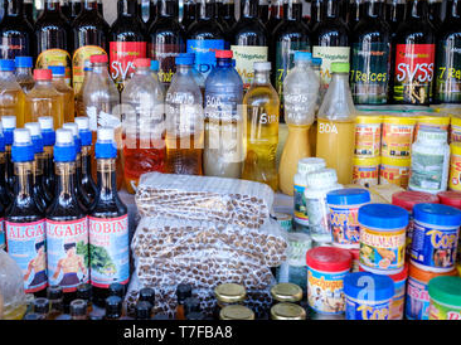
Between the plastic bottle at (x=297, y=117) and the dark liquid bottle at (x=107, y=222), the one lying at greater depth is the plastic bottle.
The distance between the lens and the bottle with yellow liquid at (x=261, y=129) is 124.8 cm.
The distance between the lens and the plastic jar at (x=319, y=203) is 107.4 cm.
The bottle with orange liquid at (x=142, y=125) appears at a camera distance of 124.9 cm.
